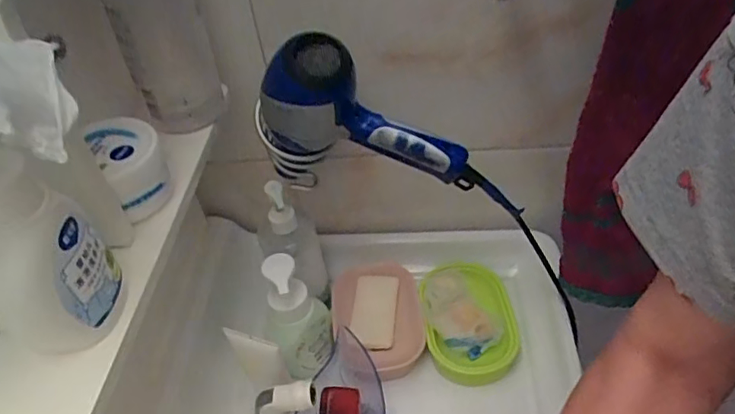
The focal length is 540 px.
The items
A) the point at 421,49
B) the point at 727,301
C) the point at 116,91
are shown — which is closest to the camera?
the point at 727,301

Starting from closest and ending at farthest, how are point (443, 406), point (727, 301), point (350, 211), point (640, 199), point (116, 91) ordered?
1. point (727, 301)
2. point (640, 199)
3. point (116, 91)
4. point (443, 406)
5. point (350, 211)

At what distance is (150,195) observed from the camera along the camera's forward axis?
0.426m

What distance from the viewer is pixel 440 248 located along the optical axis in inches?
28.47

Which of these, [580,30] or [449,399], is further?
[449,399]

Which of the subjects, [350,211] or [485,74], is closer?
[485,74]

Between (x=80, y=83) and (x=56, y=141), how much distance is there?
224 mm

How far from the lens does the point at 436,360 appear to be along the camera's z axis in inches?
24.24

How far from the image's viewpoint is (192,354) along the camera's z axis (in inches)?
24.99

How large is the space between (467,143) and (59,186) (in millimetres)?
455

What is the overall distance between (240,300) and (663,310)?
50.7cm

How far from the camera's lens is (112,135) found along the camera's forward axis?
434mm

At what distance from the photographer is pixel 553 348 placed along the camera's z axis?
622mm

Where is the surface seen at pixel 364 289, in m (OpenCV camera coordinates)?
(-0.003, 0.106, 0.700)

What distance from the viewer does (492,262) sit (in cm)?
71.1

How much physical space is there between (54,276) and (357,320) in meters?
0.419

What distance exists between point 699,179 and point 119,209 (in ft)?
1.263

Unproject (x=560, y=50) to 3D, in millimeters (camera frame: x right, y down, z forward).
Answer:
(204, -165, 575)

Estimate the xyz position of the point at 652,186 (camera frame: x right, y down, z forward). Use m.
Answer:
(0.178, -0.013, 0.340)

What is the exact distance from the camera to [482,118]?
0.645m

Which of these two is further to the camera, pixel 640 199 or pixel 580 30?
pixel 580 30

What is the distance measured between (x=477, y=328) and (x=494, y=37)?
0.321m

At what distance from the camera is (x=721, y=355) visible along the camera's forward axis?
369 mm
